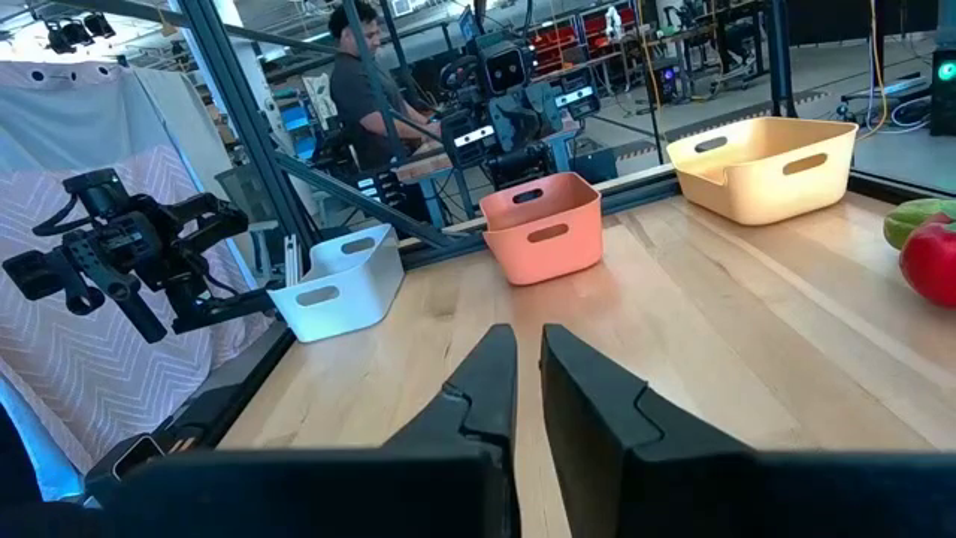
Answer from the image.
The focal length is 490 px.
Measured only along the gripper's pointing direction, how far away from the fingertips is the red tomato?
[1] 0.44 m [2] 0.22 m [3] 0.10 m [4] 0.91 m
[2]
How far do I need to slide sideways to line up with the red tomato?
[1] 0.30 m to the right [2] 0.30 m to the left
[1]
